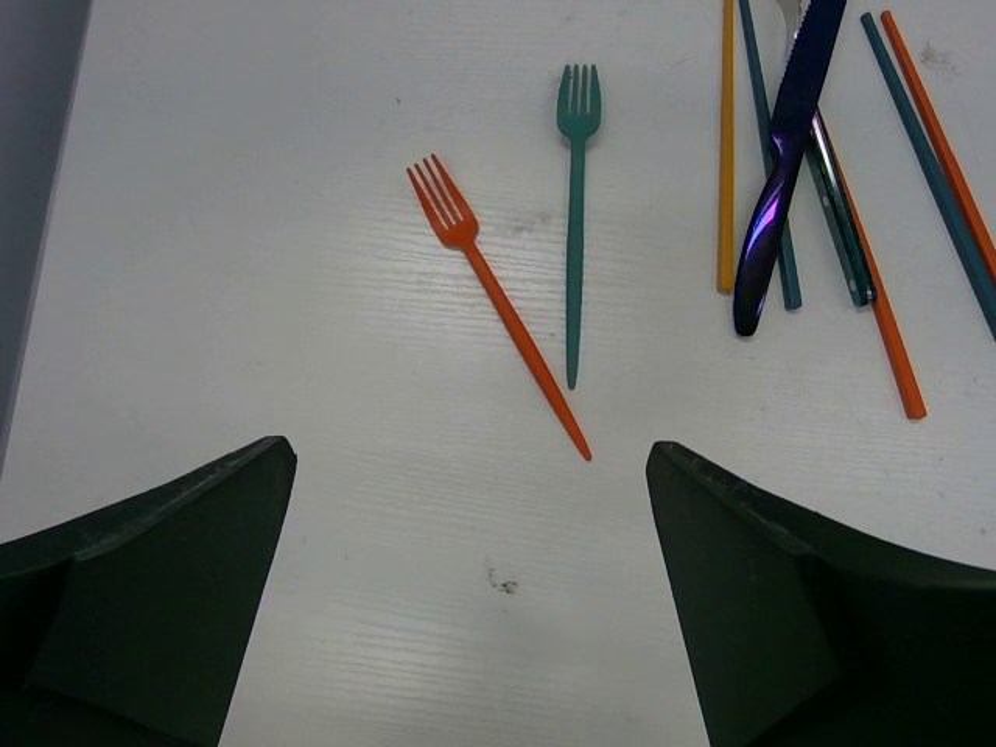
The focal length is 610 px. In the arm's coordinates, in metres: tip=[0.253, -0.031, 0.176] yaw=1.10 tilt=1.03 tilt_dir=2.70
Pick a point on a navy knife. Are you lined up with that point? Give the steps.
Navy knife: pixel (806, 66)
Where the gripper would land if lowered vertically: (496, 462)
Offset right in the picture ≈ 0.156 m
Offset up in the picture ≈ 0.197 m
Picture right, in the arm's axes = (cos(yaw), sin(yaw)) = (cos(1.10), sin(1.10)) = (0.454, 0.891)
Picture up, in the arm's axes = (-sin(yaw), cos(yaw)) = (-0.891, 0.454)
Move = offset right × picture right + offset up × picture up = 0.156 × (0.454, 0.891) + 0.197 × (-0.891, 0.454) = (-0.105, 0.228) m
New position = tip + move = (0.253, -0.031) + (-0.105, 0.228) = (0.148, 0.197) m
Length of the move = √((-0.105)² + 0.228²) = 0.251 m
Lined up (within 0.02 m)? 0.251 ≥ 0.02, so no
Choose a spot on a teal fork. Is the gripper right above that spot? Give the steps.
Teal fork: pixel (579, 100)
Where the gripper would land if lowered vertically: (496, 462)
Offset right in the picture ≈ 0.043 m
Offset up in the picture ≈ 0.189 m
Picture right, in the arm's axes = (cos(yaw), sin(yaw)) = (cos(1.10), sin(1.10)) = (0.454, 0.891)
Picture up, in the arm's axes = (-sin(yaw), cos(yaw)) = (-0.891, 0.454)
Move = offset right × picture right + offset up × picture up = 0.043 × (0.454, 0.891) + 0.189 × (-0.891, 0.454) = (-0.149, 0.124) m
New position = tip + move = (0.253, -0.031) + (-0.149, 0.124) = (0.104, 0.093) m
Length of the move = √((-0.149)² + 0.124²) = 0.194 m
Lined up (within 0.02 m)? 0.194 ≥ 0.02, so no
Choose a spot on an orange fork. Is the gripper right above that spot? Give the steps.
Orange fork: pixel (447, 210)
Where the gripper would land if lowered vertically: (496, 462)
Offset right in the picture ≈ -0.027 m
Offset up in the picture ≈ 0.132 m
Picture right, in the arm's axes = (cos(yaw), sin(yaw)) = (cos(1.10), sin(1.10)) = (0.454, 0.891)
Picture up, in the arm's axes = (-sin(yaw), cos(yaw)) = (-0.891, 0.454)
Move = offset right × picture right + offset up × picture up = -0.027 × (0.454, 0.891) + 0.132 × (-0.891, 0.454) = (-0.130, 0.036) m
New position = tip + move = (0.253, -0.031) + (-0.130, 0.036) = (0.123, 0.005) m
Length of the move = √((-0.130)² + 0.036²) = 0.135 m
Lined up (within 0.02 m)? 0.135 ≥ 0.02, so no
